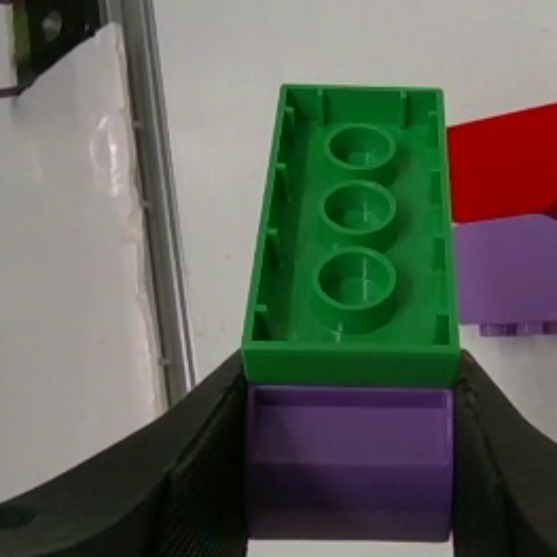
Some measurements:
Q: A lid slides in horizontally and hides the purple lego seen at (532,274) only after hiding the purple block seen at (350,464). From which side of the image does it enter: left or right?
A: left
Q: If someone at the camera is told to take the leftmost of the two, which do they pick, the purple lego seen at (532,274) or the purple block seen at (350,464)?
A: the purple block
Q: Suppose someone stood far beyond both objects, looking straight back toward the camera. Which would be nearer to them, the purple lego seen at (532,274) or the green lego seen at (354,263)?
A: the purple lego
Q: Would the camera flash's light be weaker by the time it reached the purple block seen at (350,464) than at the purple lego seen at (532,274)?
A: no
